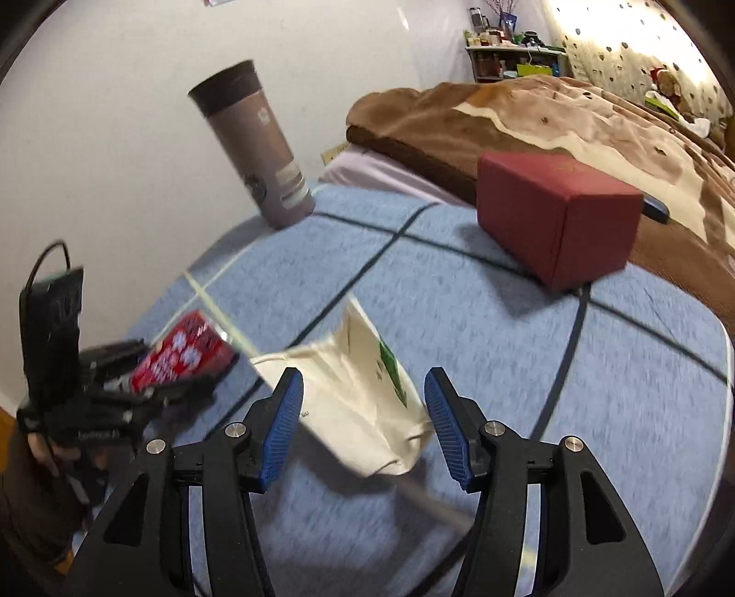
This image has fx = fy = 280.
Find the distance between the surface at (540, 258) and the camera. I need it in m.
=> I'd estimate 0.161 metres.
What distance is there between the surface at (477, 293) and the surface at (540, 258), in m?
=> Looks like 0.052 metres.
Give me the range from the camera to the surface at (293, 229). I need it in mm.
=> Its depth is about 312 millimetres.
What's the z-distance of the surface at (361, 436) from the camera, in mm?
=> Depth: 119 millimetres.
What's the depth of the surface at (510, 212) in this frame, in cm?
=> Depth: 17.6 centimetres.
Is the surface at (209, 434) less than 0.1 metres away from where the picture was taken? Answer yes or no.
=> no
